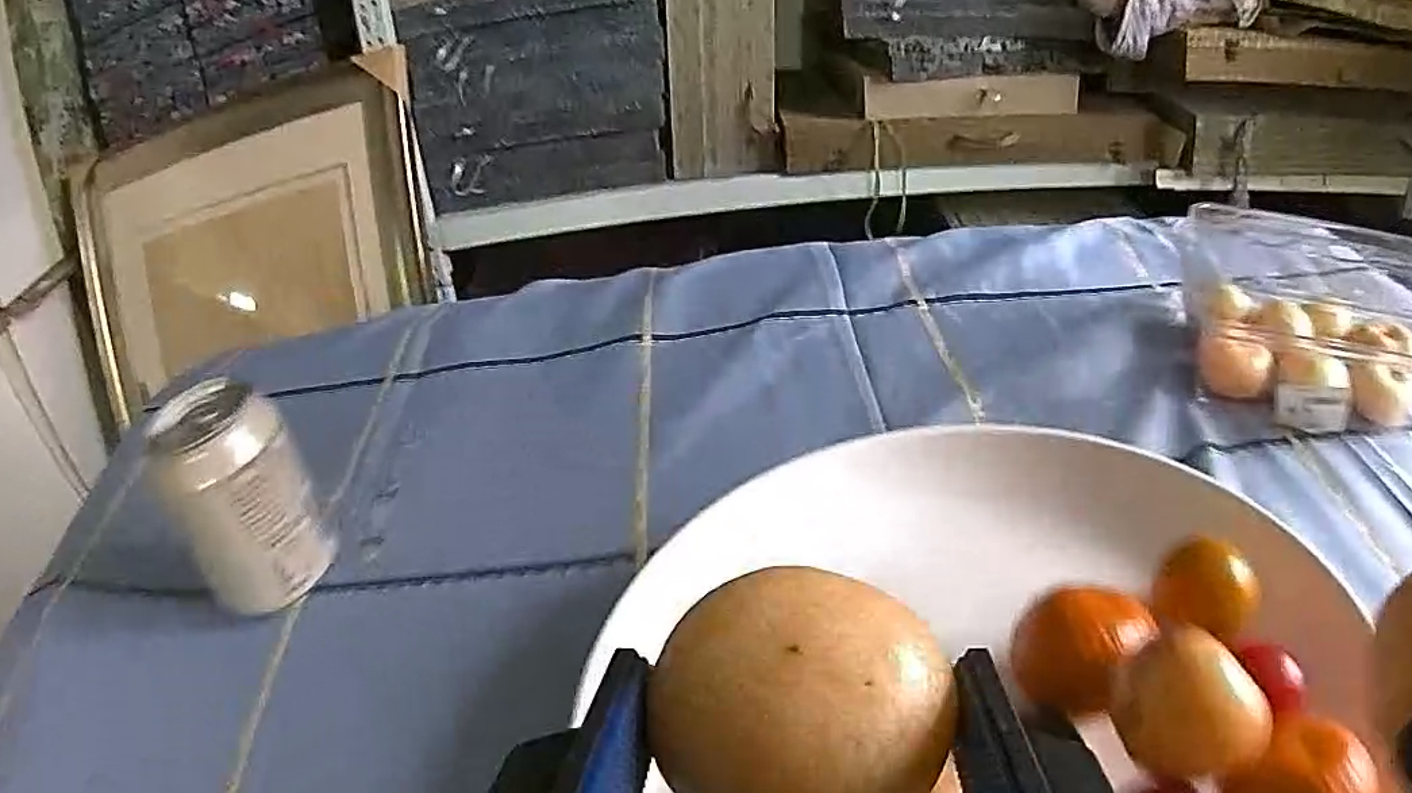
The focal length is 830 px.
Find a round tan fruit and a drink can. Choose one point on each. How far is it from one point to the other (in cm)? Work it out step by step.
Round tan fruit: at (801, 709), depth ≈ 10.4 cm
Drink can: at (241, 493), depth ≈ 26.8 cm
Gap in the image plane ≈ 21.9 cm
Depth gap = 26.8 − 10.4 = 16.4 cm
Distance = √(gap in the image plane² + depth gap²) = √(21.9² + 16.4²) = 27.4 cm
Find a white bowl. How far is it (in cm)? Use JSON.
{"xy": [910, 527], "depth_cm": 30.8}
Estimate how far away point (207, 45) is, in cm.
96.2
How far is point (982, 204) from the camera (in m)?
1.276
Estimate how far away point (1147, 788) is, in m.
0.197
